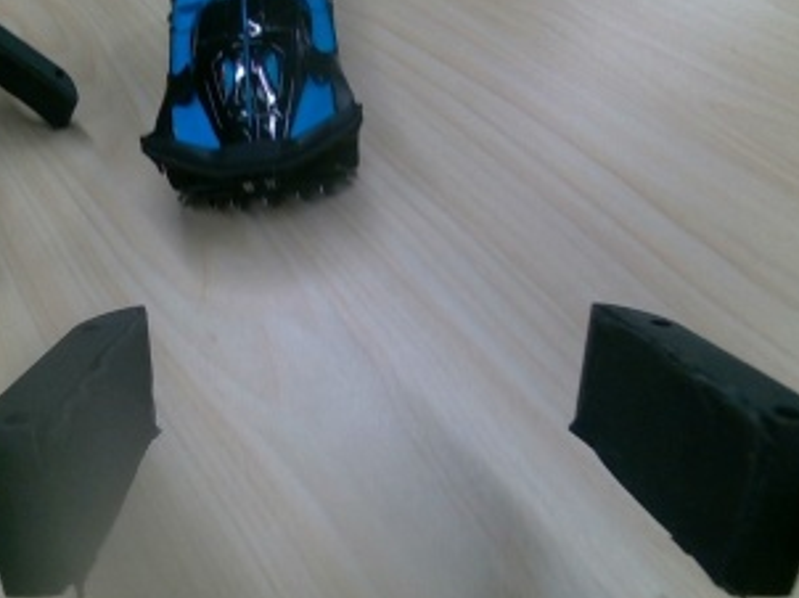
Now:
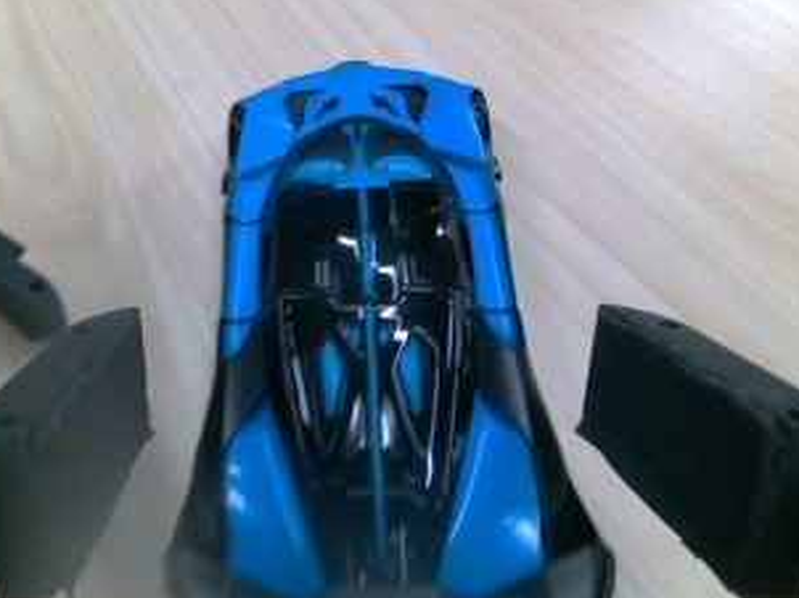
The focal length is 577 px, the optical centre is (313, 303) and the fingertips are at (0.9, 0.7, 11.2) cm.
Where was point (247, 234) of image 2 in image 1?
[183, 36]
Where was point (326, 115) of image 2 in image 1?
out of view
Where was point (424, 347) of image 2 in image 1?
[279, 50]
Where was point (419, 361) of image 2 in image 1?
[276, 62]
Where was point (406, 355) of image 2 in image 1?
[268, 60]
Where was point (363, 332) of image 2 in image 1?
[244, 52]
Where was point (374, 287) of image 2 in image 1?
[252, 31]
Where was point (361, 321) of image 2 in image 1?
[242, 47]
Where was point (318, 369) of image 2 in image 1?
[222, 74]
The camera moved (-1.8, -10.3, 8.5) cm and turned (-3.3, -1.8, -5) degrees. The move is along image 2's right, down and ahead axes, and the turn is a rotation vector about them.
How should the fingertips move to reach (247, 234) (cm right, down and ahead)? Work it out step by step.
In image 1: (183, 36)
Lens distortion: small
With the camera's turn undone = (183, 36) rotated by (3.3, 1.8, 5) degrees = (224, -14)
Shift in y = -14 - 234 = -248 px
Pixels from centre = -14 - 303 = -317 px
Depth = (focal length · move down - pixels from centre · move ahead) / shift = (577 · (-10.3) - (-317) · 8.5) / (-248) = (-5943.1 - (-2694.5)) / (-248) = -3248.6 / (-248) = 13.1 cm
Right of the camera = (x - centre x) · depth / focal length = (247 - 313) · 13.1 / 577 = -1.5 cm
Down from the camera = (y - centre y) · depth / focal length = (234 - 303) · 13.1 / 577 = -1.6 cm
Offset = (right, down, depth) - fingertips = (-1.5, -1.6, 13.1) - (0.9, 0.7, 11.2) = (-2.4, -2.3, 1.9) cm
Between the fingers? no
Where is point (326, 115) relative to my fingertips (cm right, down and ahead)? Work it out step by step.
In image 1: out of view, so can't triangulate
Depth by eye ≈ 14.3 cm
Right of the camera = (x - centre x) · depth / focal length = (326 - 313) · 14.3 / 577 = 0.3 cm
Down from the camera = (y - centre y) · depth / focal length = (115 - 303) · 14.3 / 577 = -4.7 cm
Offset = (right, down, depth) - fingertips = (0.3, -4.7, 14.3) - (0.9, 0.7, 11.2) = (-0.6, -5.4, 3.1) cm
Between the fingers? no
